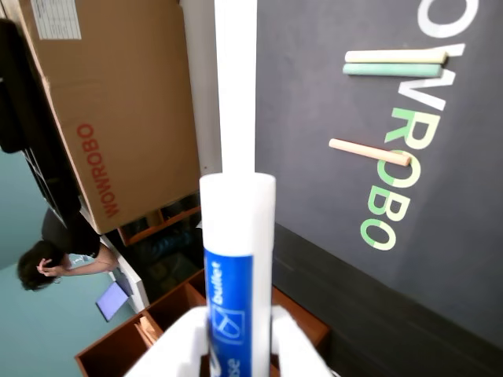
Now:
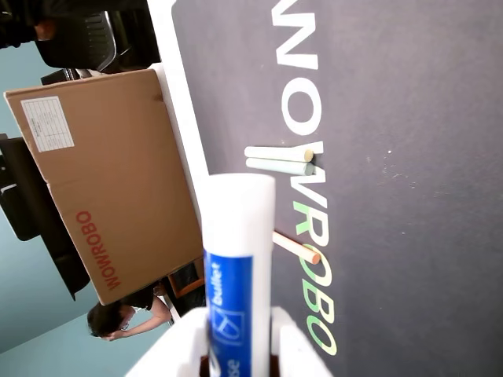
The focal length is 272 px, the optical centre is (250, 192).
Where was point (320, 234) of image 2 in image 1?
[420, 137]
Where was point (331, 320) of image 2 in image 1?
[398, 218]
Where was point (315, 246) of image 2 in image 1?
[407, 150]
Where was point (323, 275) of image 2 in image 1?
[406, 177]
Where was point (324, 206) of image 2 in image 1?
[440, 108]
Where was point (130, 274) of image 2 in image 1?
[130, 202]
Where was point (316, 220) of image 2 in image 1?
[421, 124]
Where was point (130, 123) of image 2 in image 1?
[145, 23]
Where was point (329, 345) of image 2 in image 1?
[385, 242]
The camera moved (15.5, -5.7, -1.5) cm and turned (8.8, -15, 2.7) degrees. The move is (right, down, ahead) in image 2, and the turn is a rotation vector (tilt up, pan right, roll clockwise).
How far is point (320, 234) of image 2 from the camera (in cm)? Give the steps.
In image 1: (420, 137)
Lens distortion: small
Corrected for the turn = (420, 137) rotated by (-8.8, 15, -2.7) degrees = (532, 160)
Shift in x = 532 − 320 = 212 px
Pixels from centre = 532 − 250 = 282 px
Depth = (focal length × move right − pixels from centre × move ahead) ÷ shift = (272 × 15.5 − 282 × (-1.5)) ÷ 212 = (4216 − (-423)) ÷ 212 = 4639 ÷ 212 = 21.9 cm
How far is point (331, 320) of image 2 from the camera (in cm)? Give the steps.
In image 1: (398, 218)
Lens distortion: small
Corrected for the turn = (398, 218) rotated by (-8.8, 15, -2.7) degrees = (518, 261)
Shift in x = 518 − 331 = 187 px
Pixels from centre = 518 − 250 = 268 px
Depth = (focal length × move right − pixels from centre × move ahead) ÷ shift = (272 × 15.5 − 268 × (-1.5)) ÷ 187 = (4216 − (-402)) ÷ 187 = 4618 ÷ 187 = 24.7 cm
